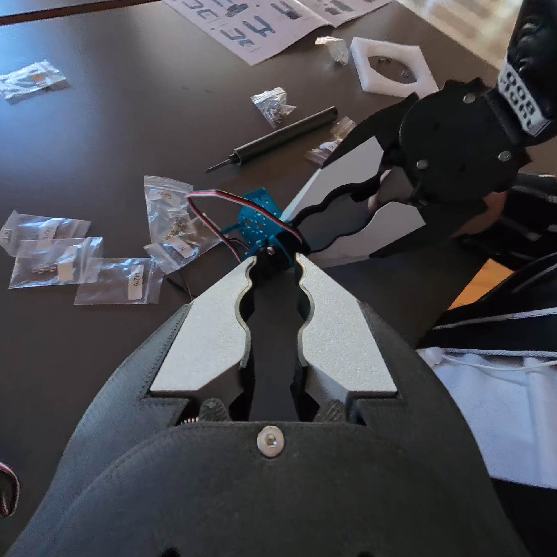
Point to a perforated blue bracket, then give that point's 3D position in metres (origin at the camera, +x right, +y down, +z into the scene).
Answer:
[256, 224], at (-0.018, -0.042, 0.184)

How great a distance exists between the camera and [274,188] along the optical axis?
252 millimetres

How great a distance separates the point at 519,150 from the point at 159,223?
0.853ft

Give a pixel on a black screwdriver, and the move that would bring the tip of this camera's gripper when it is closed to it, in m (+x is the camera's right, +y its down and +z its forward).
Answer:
(280, 138), offset (0.003, -0.143, 0.111)

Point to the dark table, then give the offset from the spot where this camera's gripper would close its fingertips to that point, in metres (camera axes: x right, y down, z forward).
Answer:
(105, 135), offset (-0.180, -0.135, 0.092)

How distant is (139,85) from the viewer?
0.920ft

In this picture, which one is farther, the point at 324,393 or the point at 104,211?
the point at 104,211

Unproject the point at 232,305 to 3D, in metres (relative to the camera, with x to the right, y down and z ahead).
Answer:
(-0.019, 0.011, 0.094)

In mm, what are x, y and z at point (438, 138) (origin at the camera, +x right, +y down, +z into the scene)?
(100, -87, 145)

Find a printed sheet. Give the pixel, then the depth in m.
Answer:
(256, 24), 0.362 m

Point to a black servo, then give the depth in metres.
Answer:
(281,244), 0.167 metres

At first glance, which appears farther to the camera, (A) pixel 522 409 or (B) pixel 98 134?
(B) pixel 98 134

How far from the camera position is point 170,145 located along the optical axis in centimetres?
25.3

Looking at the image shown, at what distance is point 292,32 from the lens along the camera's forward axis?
365mm

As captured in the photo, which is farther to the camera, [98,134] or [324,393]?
[98,134]

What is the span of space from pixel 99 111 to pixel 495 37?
3.42m

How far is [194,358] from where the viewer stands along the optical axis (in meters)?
0.07

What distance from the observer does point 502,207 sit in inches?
6.77

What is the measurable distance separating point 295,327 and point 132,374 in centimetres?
14.3

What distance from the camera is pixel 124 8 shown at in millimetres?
334

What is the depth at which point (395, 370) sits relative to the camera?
6.8 centimetres

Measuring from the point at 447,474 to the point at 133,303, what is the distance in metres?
0.20
